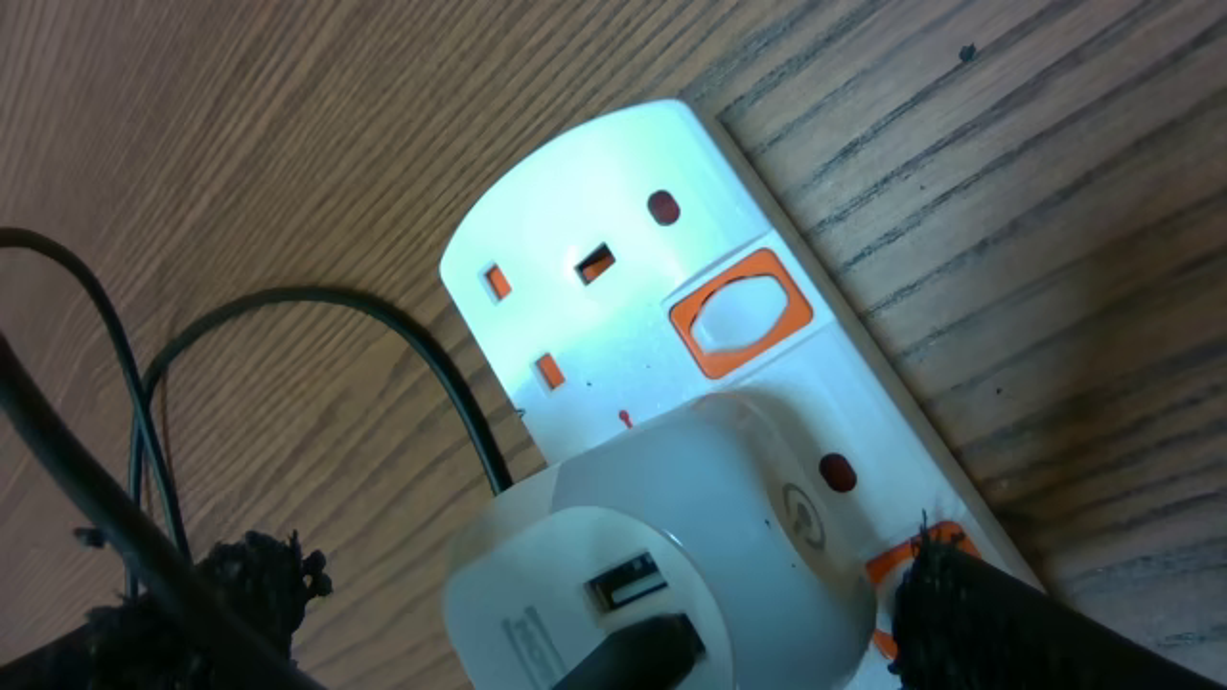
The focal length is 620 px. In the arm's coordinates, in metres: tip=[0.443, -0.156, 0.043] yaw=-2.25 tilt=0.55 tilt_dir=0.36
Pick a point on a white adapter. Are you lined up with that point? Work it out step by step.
White adapter: at (700, 443)
Where the gripper would land: (606, 570)
Error right in the image ≈ 0.014 m
Error up in the image ≈ 0.022 m
Image right, in the arm's axes = (cos(yaw), sin(yaw)) = (cos(-2.25), sin(-2.25)) = (-0.628, -0.778)
Image up, in the arm's axes = (-sin(yaw), cos(yaw)) = (0.778, -0.628)
Move = error right × image right + error up × image up = 0.014 × (-0.628, -0.778) + 0.022 × (0.778, -0.628) = (0.008, -0.025) m
Target = tip + move = (0.443, -0.156) + (0.008, -0.025) = (0.451, -0.181) m
Distance to move = √(0.008² + (-0.025)²) = 0.026 m
Lined up (within 0.02 m)? 0.026 ≥ 0.02, so no
